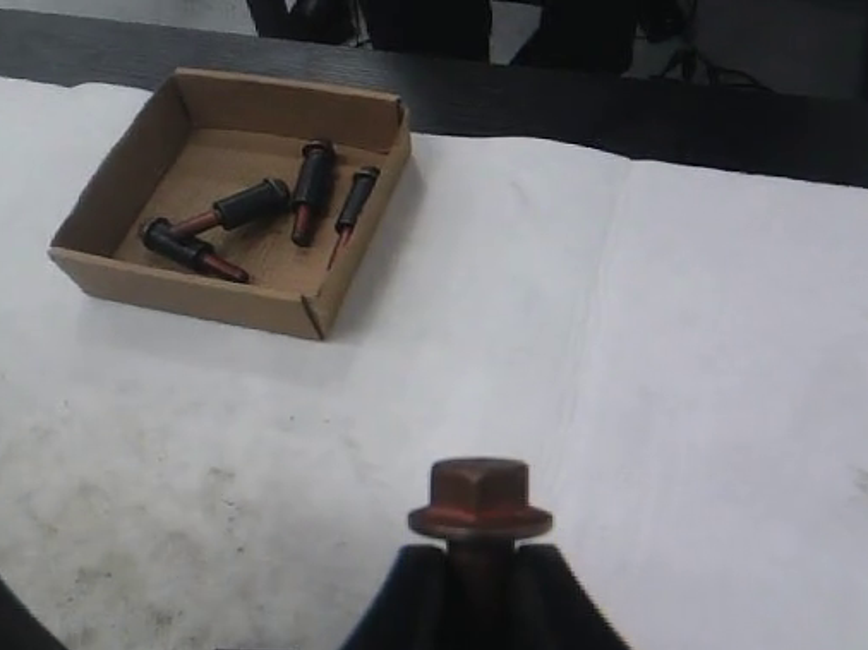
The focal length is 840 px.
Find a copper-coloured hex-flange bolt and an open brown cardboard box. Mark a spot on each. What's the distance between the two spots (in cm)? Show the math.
Copper-coloured hex-flange bolt: pixel (481, 496), depth ≈ 11.3 cm
Open brown cardboard box: pixel (187, 290), depth ≈ 44.7 cm
Offset across the image ≈ 16.6 cm
Depth offset = 44.7 − 11.3 = 33.4 cm
Distance = √(offset across the image² + depth offset²) = √(16.6² + 33.4²) = 37.3 cm
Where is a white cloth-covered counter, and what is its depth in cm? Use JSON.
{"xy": [788, 427], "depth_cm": 40.4}
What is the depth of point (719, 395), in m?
0.417
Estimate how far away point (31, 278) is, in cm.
49.9
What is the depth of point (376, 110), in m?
0.504
